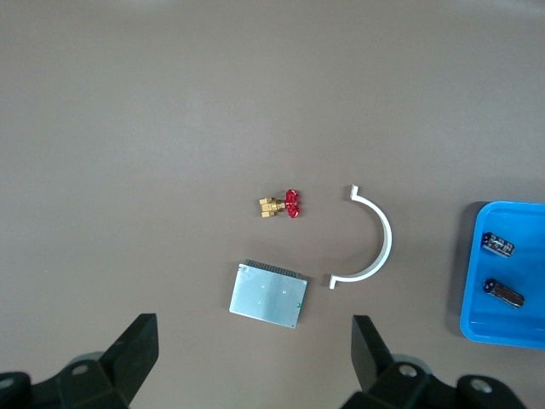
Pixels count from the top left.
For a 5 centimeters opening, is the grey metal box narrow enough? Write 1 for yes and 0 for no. 0
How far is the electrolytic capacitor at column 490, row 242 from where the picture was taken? 58 centimeters
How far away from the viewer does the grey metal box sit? 62 centimeters
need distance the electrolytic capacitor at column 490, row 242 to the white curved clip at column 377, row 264 20 centimeters
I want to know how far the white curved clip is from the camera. 61 centimeters
